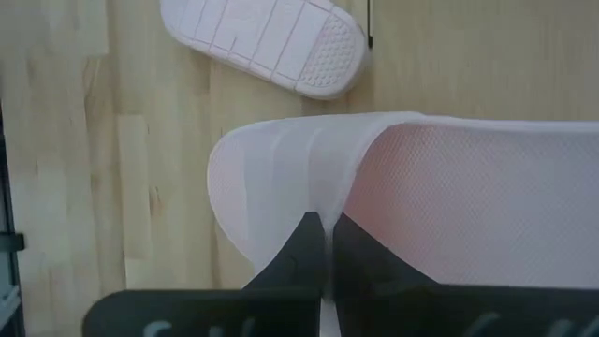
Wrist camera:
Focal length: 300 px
Operator: How much farther from the camera is pixel [172, 153] than pixel [246, 55]?
1: 2.9 cm
2: 10.0 cm
3: 1.5 cm
4: 5.3 cm
Robot: 2
Operator: Next, the distance between pixel [575, 75] and pixel [147, 21].
1: 30.6 cm
2: 44.7 cm
Robot: 2
Operator: Who's closer to the camera, pixel [270, 117] or pixel [74, 263]?
1: pixel [74, 263]
2: pixel [270, 117]
Robot: 2
Operator: Pixel [293, 249] further away than pixel [147, 21]?
1: No
2: Yes
Robot: 1
Operator: Find out if pixel [575, 75] is farther than 40 cm from the camera
1: Yes
2: No
Robot: 2
